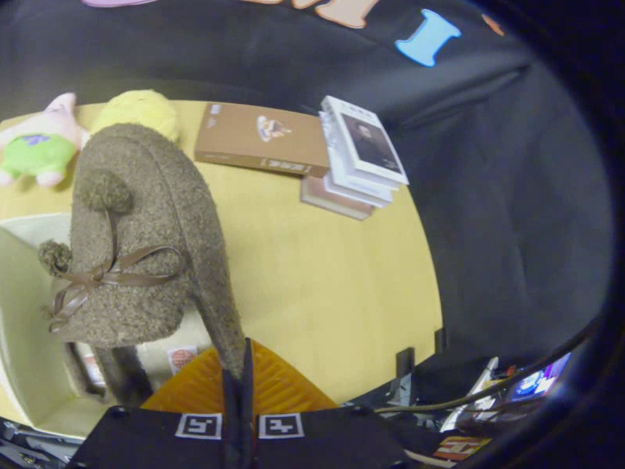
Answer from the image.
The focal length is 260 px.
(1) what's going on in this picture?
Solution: a gripper is holding a fuzzy grey-brown item with pom-poms and a brown bow over a light bin on a yellowish table, with plush toys, a brown box and some books at the back.
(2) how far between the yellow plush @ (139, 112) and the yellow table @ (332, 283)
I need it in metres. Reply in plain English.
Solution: The Euclidean distance from the yellow plush @ (139, 112) to the yellow table @ (332, 283) measures 0.49 m.
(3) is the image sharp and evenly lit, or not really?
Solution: the table is brightly lit but the picture is a bit soft, with dark rounded edges from the wide lens.
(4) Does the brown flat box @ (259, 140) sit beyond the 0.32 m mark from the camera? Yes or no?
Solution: yes
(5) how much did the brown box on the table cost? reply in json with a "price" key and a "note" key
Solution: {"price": null, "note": "can't tell the price from the photo"}
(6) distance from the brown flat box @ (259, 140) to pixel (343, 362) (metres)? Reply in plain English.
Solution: Pixel (343, 362) lies at a distance from the brown flat box @ (259, 140) of about 0.51 m.
